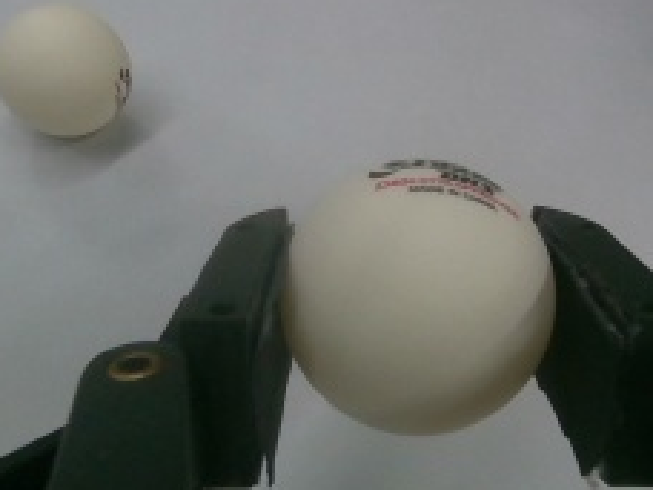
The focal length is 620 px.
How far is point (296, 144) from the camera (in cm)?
22.2
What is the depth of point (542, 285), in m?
0.07
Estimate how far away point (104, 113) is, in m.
0.19
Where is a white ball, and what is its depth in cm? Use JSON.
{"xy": [419, 296], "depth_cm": 7.0}
